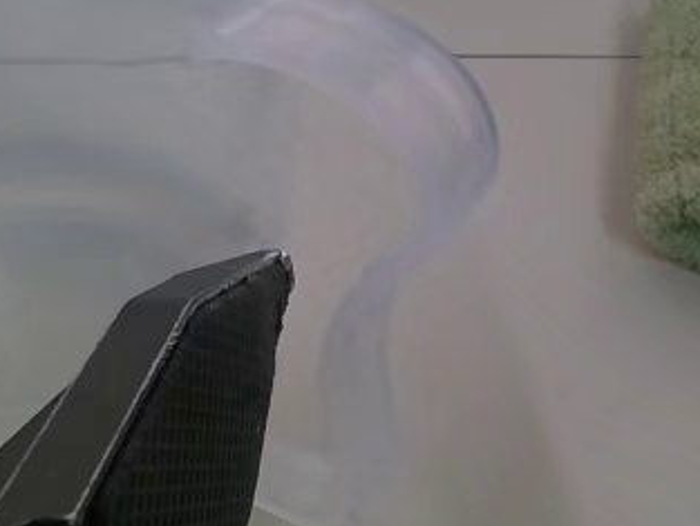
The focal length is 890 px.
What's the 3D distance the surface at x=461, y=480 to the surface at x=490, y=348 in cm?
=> Just about 3.1 centimeters.
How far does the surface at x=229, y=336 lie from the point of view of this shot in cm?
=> The surface at x=229, y=336 sits about 8.1 centimeters away.
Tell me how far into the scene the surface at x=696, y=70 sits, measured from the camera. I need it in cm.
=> Somewhere near 23.0 centimeters.
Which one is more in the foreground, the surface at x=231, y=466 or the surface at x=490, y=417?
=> The surface at x=231, y=466, I think.
